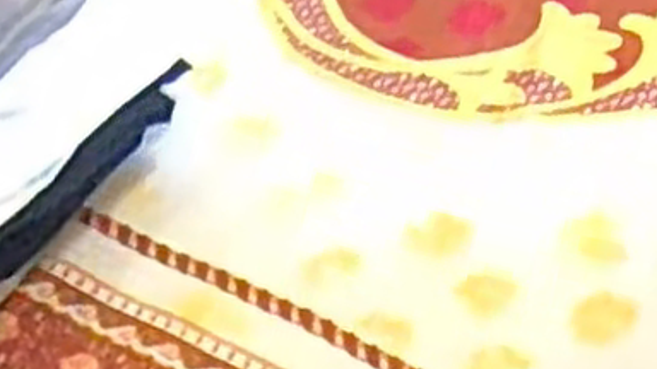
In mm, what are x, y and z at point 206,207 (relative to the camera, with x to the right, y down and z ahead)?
(-79, 15, 769)

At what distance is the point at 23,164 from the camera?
2.303ft

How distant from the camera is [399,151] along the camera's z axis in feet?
2.56

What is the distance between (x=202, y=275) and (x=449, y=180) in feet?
0.56

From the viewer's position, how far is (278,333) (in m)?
0.71

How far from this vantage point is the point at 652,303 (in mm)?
698

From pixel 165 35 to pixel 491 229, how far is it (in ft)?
0.94

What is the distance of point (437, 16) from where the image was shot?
89.4 centimetres

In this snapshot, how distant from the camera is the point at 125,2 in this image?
34.71 inches

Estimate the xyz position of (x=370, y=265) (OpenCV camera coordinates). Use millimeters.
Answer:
(26, 51, 728)

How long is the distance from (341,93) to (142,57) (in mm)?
140

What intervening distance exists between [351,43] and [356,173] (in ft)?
0.49

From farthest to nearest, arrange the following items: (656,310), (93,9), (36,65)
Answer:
1. (93,9)
2. (36,65)
3. (656,310)

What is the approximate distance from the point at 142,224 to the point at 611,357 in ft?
1.03

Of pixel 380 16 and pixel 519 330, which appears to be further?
pixel 380 16

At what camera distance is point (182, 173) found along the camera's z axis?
2.580 ft

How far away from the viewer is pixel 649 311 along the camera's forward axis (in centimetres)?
69.4

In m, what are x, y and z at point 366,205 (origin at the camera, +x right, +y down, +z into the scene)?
(0.025, 0.014, 0.753)

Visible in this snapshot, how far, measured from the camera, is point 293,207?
758mm

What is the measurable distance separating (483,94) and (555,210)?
12.4 cm

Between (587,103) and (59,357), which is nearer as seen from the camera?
(59,357)

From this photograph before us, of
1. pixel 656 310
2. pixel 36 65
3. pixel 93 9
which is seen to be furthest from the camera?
pixel 93 9

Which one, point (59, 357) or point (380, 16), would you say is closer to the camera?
point (59, 357)
